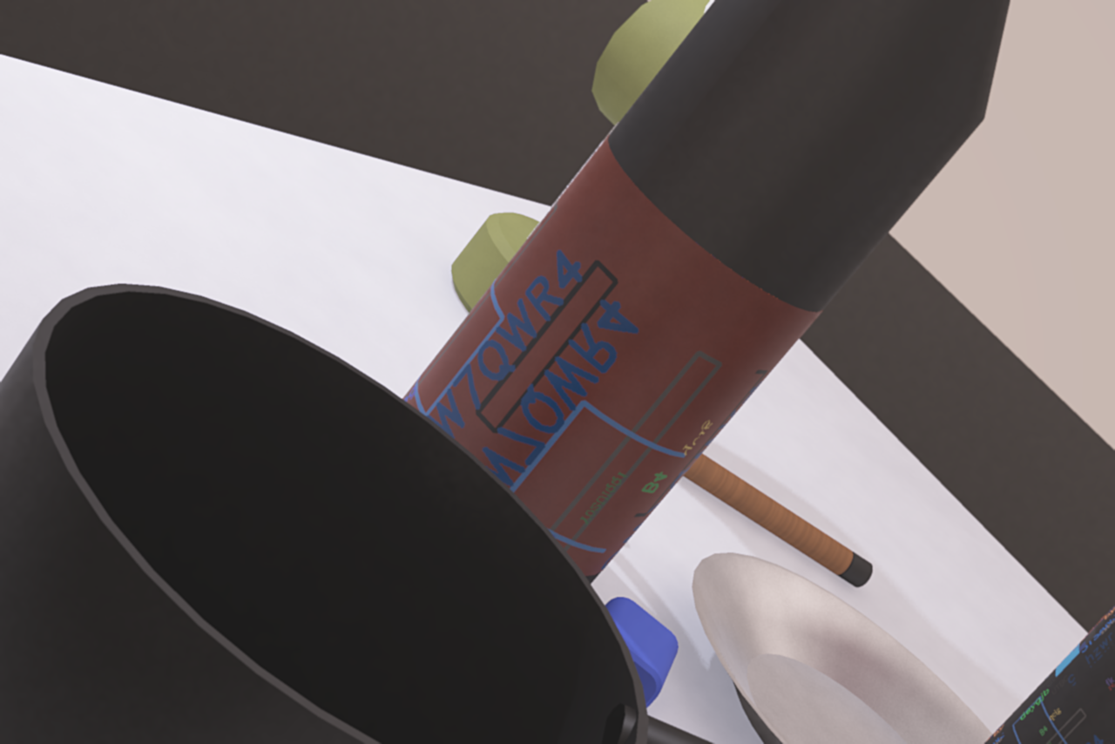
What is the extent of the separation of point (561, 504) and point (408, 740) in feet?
0.42

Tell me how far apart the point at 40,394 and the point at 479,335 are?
0.848 feet

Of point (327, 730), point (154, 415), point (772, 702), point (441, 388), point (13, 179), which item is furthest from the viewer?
point (772, 702)

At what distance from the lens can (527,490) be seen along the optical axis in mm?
707

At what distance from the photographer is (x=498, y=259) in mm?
989

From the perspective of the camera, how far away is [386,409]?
1.963 feet

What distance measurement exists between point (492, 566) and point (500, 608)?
0.01m

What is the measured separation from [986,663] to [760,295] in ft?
1.47

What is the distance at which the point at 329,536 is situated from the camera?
2.002 ft

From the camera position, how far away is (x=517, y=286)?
2.334ft

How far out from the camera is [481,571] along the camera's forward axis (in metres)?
0.60

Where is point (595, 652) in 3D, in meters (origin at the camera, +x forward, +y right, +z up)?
(0.569, 0.010, -0.071)

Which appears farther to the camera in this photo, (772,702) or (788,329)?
(772,702)

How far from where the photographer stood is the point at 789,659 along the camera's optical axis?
90.2cm

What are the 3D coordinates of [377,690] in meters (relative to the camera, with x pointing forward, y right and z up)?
(0.611, -0.049, -0.086)

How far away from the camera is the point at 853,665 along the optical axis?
927 millimetres

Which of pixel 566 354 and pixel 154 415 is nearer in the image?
pixel 154 415

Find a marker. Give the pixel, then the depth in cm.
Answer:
(780, 521), 101.8 cm
